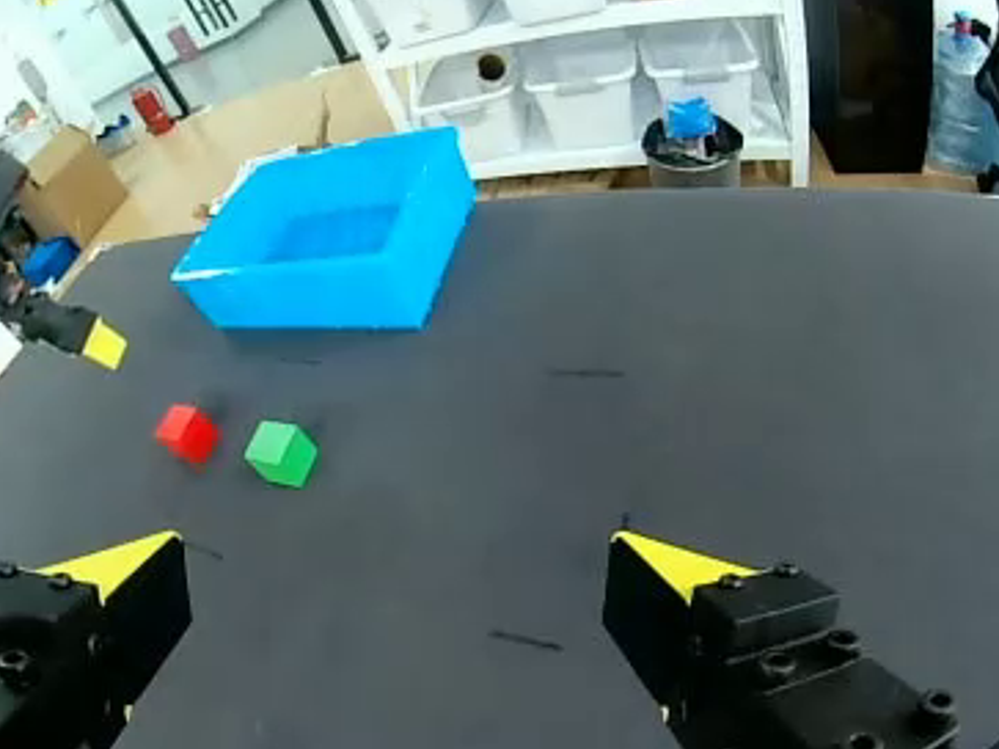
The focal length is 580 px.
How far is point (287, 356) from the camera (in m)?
0.454
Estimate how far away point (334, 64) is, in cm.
332.0
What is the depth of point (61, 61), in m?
3.862
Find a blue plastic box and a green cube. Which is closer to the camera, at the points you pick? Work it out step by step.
Blue plastic box: pixel (334, 240), depth ≈ 53.7 cm
Green cube: pixel (279, 452), depth ≈ 34.9 cm
Comparison: 34.9 < 53.7
Closer: green cube
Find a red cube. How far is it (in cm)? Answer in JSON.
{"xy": [188, 433], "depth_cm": 40.2}
